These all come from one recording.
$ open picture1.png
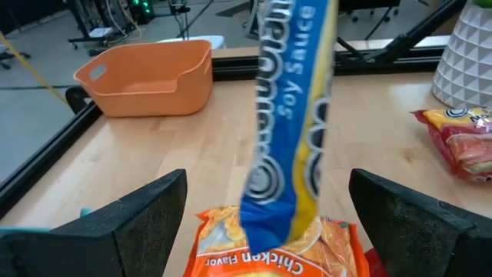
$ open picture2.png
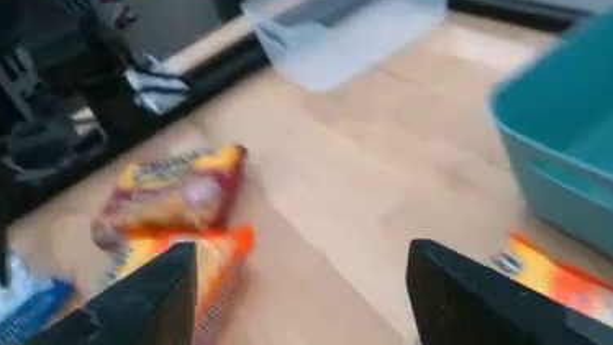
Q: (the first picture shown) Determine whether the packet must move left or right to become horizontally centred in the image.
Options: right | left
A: left
